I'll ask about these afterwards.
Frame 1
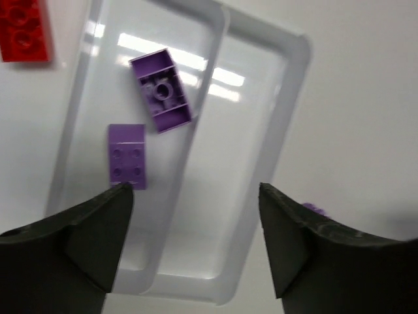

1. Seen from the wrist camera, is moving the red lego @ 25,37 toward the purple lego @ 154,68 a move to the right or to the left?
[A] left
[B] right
[B] right
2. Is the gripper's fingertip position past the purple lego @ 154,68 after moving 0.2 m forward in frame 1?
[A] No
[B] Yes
[B] Yes
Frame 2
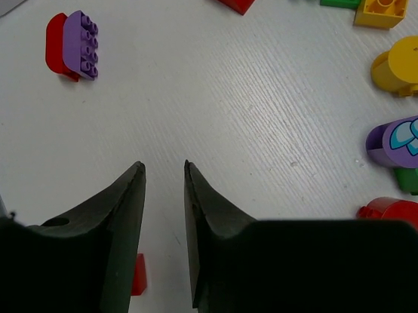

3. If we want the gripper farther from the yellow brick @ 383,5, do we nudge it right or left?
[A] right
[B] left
[B] left
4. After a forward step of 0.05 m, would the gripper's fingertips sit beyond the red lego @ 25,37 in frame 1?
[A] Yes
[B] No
[B] No
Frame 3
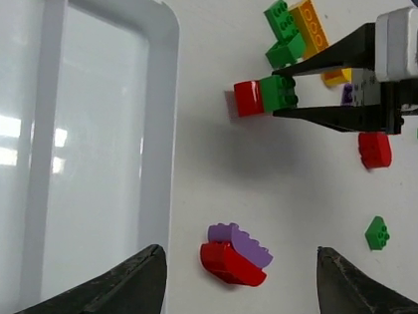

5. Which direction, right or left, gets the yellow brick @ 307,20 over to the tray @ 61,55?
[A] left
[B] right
[A] left
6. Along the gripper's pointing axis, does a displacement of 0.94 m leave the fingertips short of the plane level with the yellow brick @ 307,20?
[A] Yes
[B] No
[B] No
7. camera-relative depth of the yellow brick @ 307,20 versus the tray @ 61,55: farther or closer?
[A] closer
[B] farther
[B] farther
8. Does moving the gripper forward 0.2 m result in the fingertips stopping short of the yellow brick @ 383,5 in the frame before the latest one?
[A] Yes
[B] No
[B] No
